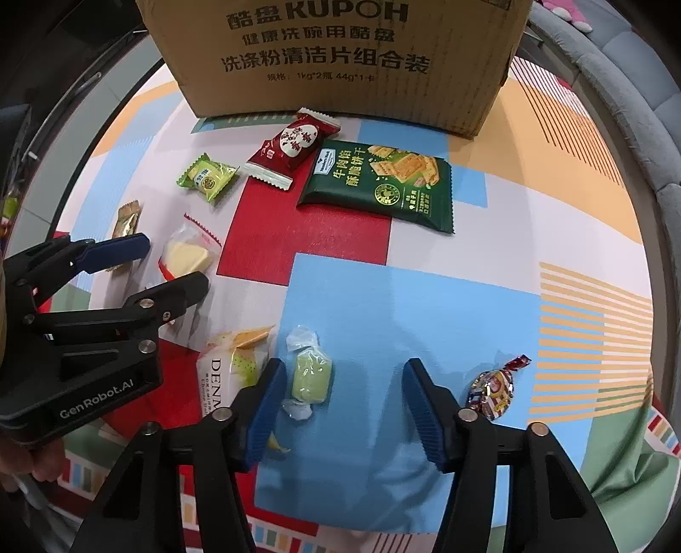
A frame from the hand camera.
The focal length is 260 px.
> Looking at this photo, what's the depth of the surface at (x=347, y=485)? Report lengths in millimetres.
116
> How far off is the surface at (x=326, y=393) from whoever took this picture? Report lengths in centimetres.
12.1
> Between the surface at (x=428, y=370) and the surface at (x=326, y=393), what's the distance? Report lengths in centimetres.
5.4
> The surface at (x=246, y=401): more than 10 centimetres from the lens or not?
no
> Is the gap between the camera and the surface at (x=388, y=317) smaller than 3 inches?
no
